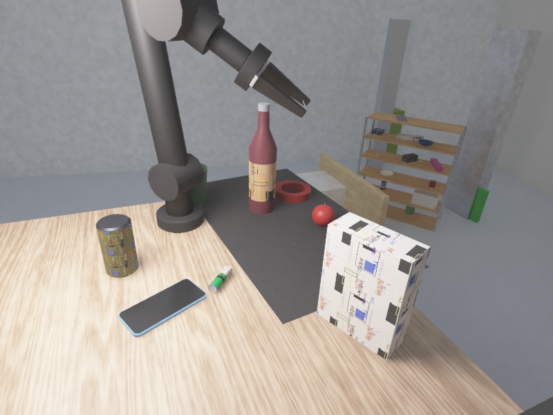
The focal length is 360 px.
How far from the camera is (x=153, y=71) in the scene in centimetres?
77.9

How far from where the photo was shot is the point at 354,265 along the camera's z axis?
58.8 cm

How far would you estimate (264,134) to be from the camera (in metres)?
0.94

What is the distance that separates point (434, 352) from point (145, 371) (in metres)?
0.48

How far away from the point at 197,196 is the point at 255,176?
18.1 cm

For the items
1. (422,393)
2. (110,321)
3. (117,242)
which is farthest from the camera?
(117,242)

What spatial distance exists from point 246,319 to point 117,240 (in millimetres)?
301

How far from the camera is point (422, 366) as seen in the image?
1.967 ft

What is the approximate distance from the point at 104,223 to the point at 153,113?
0.27 meters

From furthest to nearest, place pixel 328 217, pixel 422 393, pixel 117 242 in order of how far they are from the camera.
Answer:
pixel 328 217
pixel 117 242
pixel 422 393

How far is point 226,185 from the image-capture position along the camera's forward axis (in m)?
1.19

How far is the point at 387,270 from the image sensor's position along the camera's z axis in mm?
545

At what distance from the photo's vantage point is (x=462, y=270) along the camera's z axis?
237.7 cm

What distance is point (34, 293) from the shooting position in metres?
0.71

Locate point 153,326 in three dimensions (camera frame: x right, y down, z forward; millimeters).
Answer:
(-219, 210, 642)

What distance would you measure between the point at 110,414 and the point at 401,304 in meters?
0.45

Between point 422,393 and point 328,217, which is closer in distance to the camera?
point 422,393

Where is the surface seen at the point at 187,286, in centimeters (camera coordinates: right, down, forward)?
(-18.1, 16.0, 73.8)

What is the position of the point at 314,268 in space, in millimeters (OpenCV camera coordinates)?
(87, 137, 820)

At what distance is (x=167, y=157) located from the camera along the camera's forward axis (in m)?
0.86

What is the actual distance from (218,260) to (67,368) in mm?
352

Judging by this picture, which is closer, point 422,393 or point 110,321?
point 422,393

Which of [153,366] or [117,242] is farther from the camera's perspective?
[117,242]
